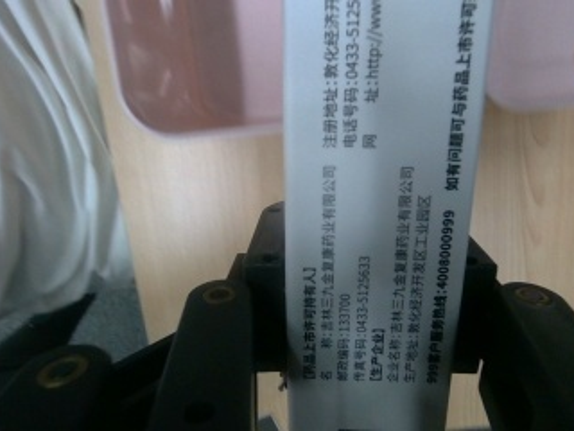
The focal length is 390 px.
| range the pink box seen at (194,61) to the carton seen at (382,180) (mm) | 262 |
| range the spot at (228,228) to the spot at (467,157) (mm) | 280 |
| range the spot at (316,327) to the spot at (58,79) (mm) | 318 |
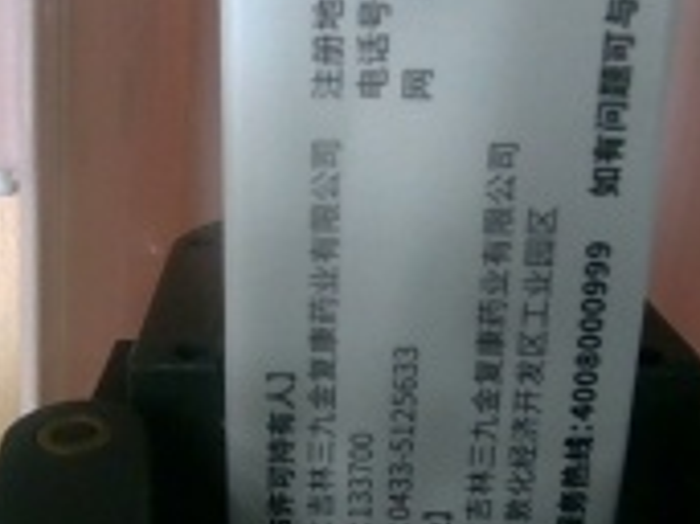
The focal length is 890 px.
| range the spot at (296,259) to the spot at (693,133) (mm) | 223 |
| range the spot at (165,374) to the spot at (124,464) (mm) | 10 |
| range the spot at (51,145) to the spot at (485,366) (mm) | 95 |
